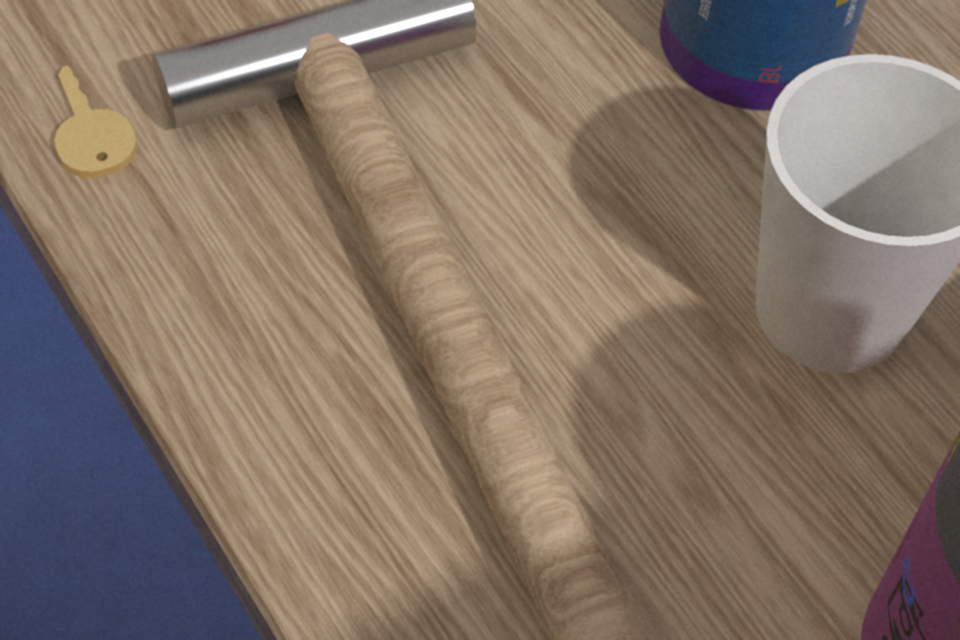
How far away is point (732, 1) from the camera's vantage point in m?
0.582

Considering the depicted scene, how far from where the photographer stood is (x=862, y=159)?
21.79 inches

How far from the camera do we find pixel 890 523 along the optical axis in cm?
53.3

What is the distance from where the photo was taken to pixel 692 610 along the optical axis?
1.688ft

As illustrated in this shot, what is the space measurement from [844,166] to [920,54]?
10.6 centimetres

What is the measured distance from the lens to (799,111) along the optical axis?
0.526 meters

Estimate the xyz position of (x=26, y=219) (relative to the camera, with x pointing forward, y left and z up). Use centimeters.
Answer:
(58.5, 15.1, 3.3)

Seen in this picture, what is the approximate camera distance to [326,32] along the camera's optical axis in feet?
1.972

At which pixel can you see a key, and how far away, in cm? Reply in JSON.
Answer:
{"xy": [92, 135], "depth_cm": 60.0}

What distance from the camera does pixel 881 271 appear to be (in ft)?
1.642

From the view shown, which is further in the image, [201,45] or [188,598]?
[188,598]

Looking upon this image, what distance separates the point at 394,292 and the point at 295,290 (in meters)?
0.038

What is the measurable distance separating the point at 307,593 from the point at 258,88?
0.182 metres

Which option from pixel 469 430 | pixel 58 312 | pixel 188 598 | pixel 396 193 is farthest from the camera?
pixel 58 312

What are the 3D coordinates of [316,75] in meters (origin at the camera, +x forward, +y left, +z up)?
(0.593, 0.055, 0.082)

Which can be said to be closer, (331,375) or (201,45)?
(331,375)

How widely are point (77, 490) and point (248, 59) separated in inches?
38.78

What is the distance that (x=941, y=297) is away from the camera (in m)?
0.580
